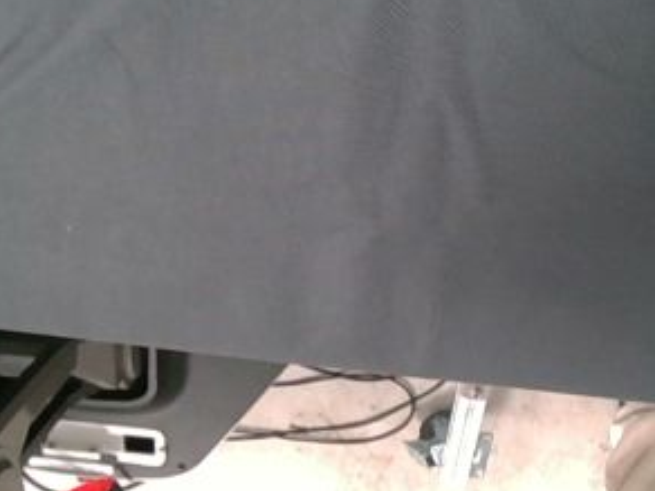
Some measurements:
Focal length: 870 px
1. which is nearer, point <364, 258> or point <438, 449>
point <364, 258>
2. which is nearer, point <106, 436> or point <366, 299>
point <366, 299>
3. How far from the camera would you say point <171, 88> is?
~21.9 centimeters
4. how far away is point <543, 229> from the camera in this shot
~22.9 centimeters
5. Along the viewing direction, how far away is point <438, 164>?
~22.3 centimeters
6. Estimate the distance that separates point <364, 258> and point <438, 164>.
~3.4 centimeters
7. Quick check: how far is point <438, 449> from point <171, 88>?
~114.3 centimeters
